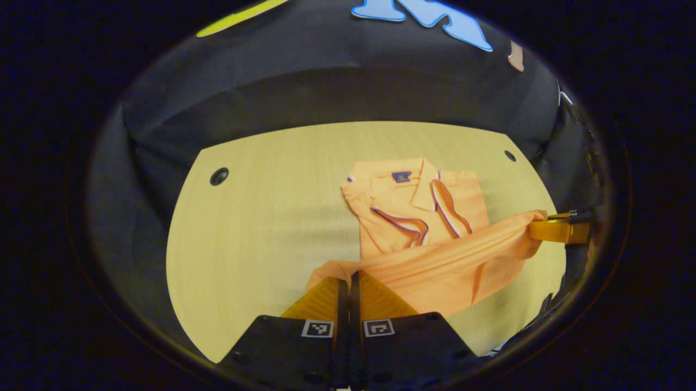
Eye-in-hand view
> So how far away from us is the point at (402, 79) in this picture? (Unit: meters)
About 0.323 meters.
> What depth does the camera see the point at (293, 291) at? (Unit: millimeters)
About 236 millimeters.
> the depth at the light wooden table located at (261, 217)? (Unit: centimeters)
About 31.4 centimeters.
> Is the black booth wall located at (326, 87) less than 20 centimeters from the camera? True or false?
False.
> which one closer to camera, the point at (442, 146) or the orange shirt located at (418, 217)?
The orange shirt located at (418, 217).
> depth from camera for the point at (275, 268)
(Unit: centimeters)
About 26.0 centimeters.
